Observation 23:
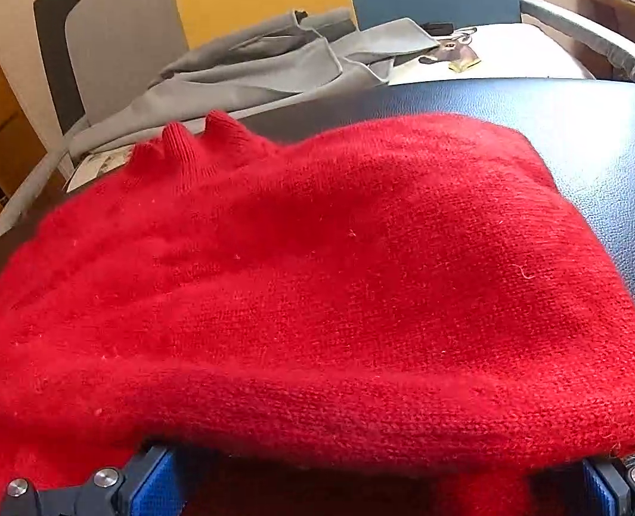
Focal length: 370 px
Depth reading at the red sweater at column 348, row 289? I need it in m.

0.134 metres.

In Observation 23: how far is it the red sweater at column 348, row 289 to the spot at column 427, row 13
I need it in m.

0.777 metres.

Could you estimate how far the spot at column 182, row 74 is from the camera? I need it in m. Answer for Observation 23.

0.662 metres.

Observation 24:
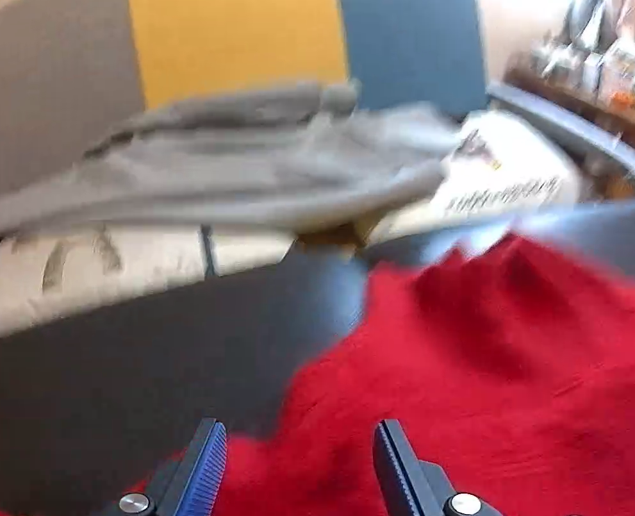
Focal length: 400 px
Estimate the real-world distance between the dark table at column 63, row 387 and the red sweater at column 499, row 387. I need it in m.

0.236 metres.

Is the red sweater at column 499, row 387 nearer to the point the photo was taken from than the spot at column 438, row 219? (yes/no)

Yes.

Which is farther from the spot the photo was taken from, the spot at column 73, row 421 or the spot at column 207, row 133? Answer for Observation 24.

The spot at column 207, row 133.

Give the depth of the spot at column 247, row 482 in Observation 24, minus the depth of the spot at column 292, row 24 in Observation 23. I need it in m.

-0.463 metres.

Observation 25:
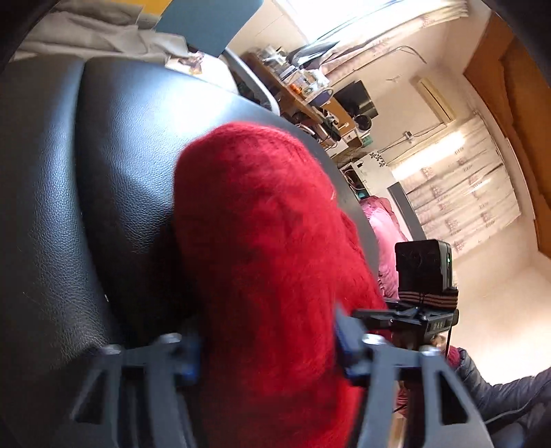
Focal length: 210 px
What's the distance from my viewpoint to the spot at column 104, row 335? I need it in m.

0.086 metres.

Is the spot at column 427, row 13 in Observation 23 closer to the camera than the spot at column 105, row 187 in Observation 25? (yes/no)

No.

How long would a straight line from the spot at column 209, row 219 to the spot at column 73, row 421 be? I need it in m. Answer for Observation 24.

0.345 metres.

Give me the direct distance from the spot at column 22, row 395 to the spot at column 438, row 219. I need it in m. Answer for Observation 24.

0.536 metres.

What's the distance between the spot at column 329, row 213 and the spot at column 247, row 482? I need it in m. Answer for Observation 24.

0.404 metres.

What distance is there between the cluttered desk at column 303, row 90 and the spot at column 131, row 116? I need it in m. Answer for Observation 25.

1.456 metres.

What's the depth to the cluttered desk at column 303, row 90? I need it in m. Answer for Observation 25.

1.214 metres.

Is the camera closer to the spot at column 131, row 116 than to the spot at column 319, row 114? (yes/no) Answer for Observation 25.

Yes.

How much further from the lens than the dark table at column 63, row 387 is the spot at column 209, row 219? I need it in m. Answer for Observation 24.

0.300 metres.

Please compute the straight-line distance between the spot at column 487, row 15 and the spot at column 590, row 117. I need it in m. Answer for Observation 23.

0.624 metres.

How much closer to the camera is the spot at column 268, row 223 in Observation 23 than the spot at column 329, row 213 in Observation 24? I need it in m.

0.339 metres.

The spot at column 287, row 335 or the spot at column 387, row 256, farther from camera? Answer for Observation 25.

The spot at column 387, row 256.

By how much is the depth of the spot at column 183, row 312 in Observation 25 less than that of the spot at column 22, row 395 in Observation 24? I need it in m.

0.047 metres.

